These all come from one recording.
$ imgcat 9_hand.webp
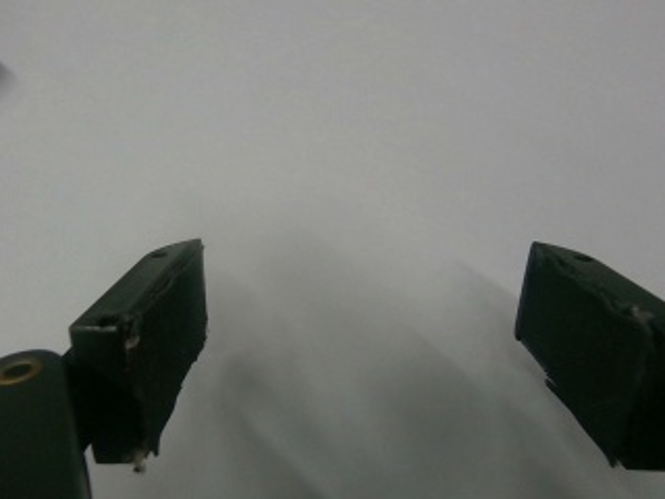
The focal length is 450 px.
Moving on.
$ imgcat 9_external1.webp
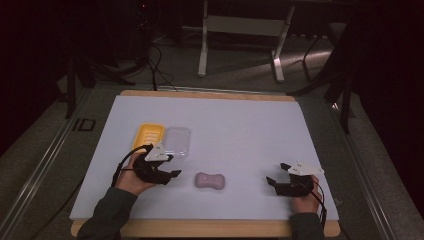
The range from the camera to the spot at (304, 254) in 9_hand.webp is fourteen centimetres.
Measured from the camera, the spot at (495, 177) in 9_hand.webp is seventeen centimetres away.
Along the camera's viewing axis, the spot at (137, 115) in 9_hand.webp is seventeen centimetres out.
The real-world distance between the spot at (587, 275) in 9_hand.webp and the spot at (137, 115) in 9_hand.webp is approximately sixteen centimetres.
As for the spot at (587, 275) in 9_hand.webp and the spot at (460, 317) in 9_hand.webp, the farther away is the spot at (460, 317) in 9_hand.webp.
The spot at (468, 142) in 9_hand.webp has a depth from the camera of eighteen centimetres.
